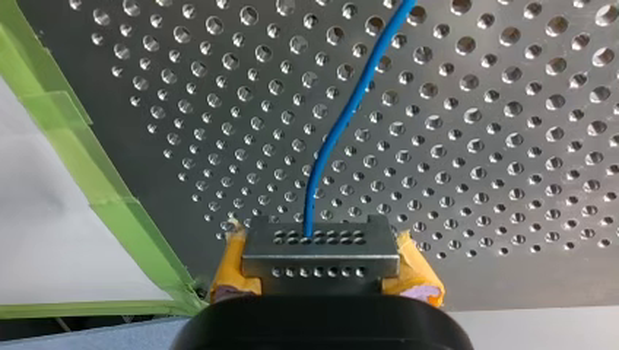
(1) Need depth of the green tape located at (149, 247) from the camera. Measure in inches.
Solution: 14.4 in
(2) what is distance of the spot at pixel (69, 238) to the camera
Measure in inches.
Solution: 15.0 in
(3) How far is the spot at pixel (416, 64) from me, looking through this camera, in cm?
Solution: 22.6 cm
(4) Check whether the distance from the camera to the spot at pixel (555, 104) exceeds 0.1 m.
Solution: yes
